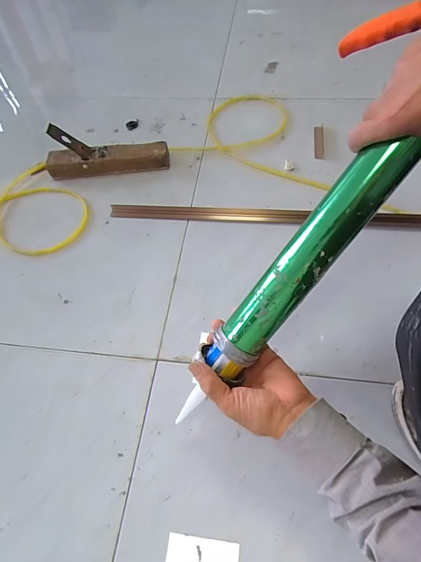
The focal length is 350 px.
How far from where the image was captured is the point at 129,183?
2.564 ft

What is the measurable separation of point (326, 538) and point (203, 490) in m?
0.162

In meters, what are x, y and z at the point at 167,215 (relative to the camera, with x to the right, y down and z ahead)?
(-0.090, -0.138, 0.727)

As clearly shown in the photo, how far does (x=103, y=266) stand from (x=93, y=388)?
9.31 inches

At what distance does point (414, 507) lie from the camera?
293mm

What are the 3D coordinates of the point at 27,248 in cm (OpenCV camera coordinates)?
(-36.7, -6.5, 69.3)

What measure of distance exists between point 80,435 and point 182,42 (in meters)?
1.581

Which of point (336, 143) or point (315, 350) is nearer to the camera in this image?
point (315, 350)

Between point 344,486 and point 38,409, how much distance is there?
0.437 m

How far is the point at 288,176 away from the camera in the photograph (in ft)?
2.558

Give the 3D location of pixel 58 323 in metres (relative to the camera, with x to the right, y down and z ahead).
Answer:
(-0.265, 0.074, 0.602)

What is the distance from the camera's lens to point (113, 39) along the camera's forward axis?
1591 millimetres

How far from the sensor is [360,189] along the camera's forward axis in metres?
0.338

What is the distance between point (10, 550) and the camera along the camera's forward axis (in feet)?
1.415

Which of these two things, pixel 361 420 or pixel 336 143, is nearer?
pixel 361 420

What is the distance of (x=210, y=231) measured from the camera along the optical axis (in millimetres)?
711

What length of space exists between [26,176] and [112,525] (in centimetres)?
71.8

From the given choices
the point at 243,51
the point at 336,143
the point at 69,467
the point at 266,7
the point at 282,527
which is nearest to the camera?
the point at 282,527

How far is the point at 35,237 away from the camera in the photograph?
70.6cm

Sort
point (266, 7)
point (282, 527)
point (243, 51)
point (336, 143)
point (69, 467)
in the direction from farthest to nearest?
point (266, 7)
point (243, 51)
point (336, 143)
point (69, 467)
point (282, 527)

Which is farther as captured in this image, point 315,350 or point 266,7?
point 266,7

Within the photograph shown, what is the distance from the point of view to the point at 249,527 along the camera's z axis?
0.439m

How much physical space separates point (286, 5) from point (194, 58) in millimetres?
469
